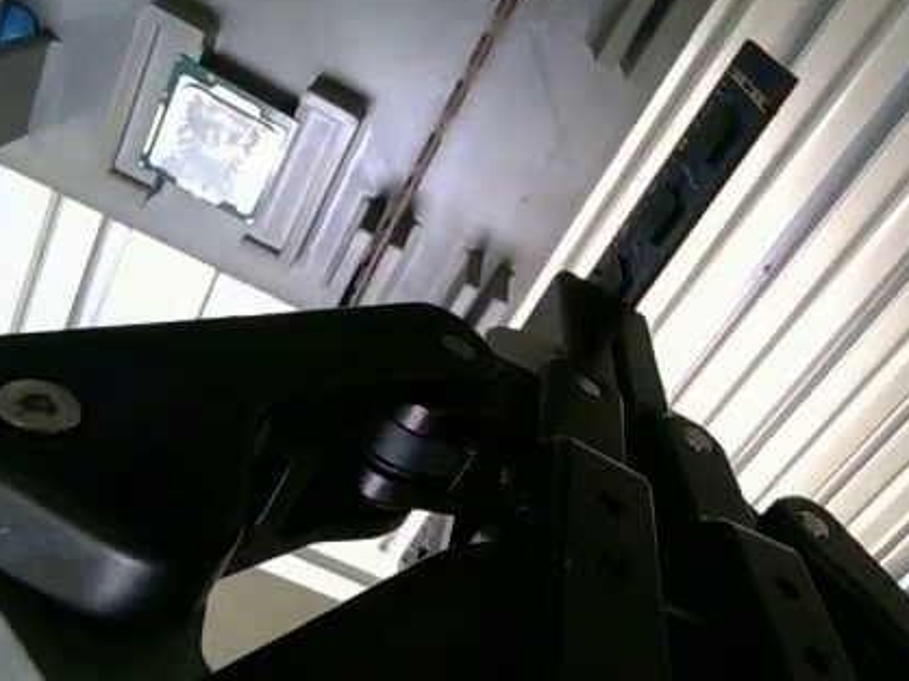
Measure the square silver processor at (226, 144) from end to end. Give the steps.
True span ~ 3.6 cm
Endpoints: (160, 111), (277, 170)
Span in the image = sqrt((277 - 160)**2 + (170 - 111)**2) = 131 px
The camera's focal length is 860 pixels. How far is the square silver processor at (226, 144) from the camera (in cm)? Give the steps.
Distance from the camera = focal length * true span / span in the image = 860 * 3.6 / 131 = 23.6 cm
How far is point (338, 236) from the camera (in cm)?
27.3
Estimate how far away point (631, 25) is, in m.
0.225
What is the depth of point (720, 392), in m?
0.316
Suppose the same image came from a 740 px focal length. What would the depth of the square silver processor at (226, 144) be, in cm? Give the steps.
Distance from the camera = focal length * true span / span in the image = 740 * 3.6 / 131 = 20.3 cm
